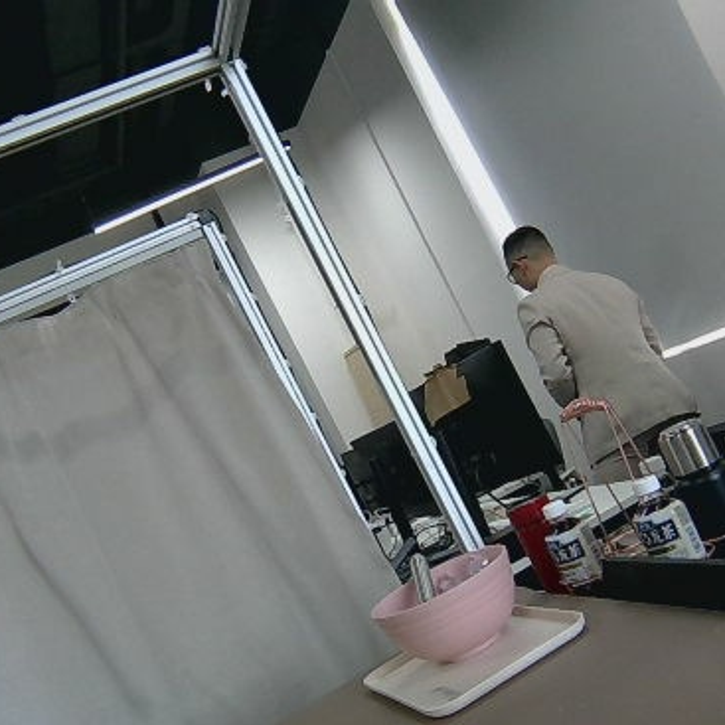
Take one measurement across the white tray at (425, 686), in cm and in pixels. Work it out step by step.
Physical size ~ 25.9 cm
Edge pixels: (391, 698), (583, 619)
Size in the image = sqrt((583 - 391)**2 + (698 - 619)**2) = 208 px
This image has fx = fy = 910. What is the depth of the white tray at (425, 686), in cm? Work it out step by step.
Distance from the camera = focal length * physical size / size in the image = 910 * 25.9 / 208 = 113.3 cm
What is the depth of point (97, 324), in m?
1.923
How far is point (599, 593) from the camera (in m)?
1.201
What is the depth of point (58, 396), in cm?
188.9
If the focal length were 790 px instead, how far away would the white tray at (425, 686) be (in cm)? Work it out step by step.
Distance from the camera = focal length * physical size / size in the image = 790 * 25.9 / 208 = 98.4 cm
